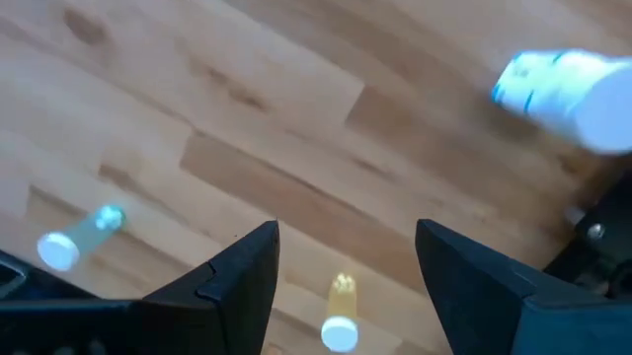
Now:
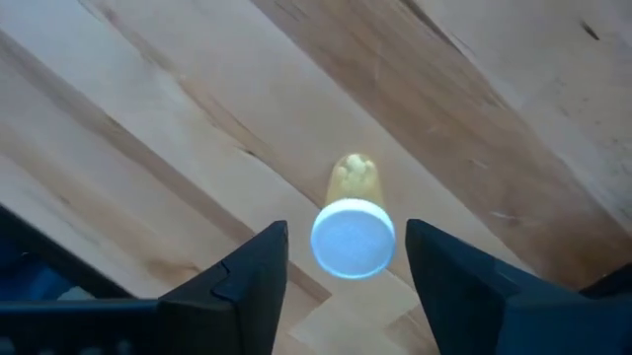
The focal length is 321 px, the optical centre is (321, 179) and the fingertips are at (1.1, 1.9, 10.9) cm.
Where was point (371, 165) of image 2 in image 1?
[351, 278]
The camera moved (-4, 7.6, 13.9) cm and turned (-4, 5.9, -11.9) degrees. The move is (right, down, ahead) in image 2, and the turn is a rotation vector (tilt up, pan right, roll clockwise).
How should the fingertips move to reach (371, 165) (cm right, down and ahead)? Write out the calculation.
Same point in image 1: (351, 278)
Lens distortion: small
With the camera's turn undone = (351, 278) rotated by (4, -5.9, 11.9) degrees = (300, 255)
Parallax in y = 255 - 165 = 90 px
Pixels from centre = 255 - 179 = 76 px
Depth = (focal length × move down - pixels from centre × move ahead) / parallax = (321 × 7.6 - 76 × 13.9) / 90 = (2439.6 - 1056.4) / 90 = 1383.2 / 90 = 15.4 cm
Right of the camera = (x - centre x) × depth / focal length = (371 - 321) × 15.4 / 321 = 2.4 cm
Down from the camera = (y - centre y) × depth / focal length = (165 - 179) × 15.4 / 321 = -0.7 cm
From the fingertips = (right, down, depth) - fingertips = (2.4, -0.7, 15.4) - (1.1, 1.9, 10.9) = (1.3, -2.6, 4.5) cm
Between the fingers? no
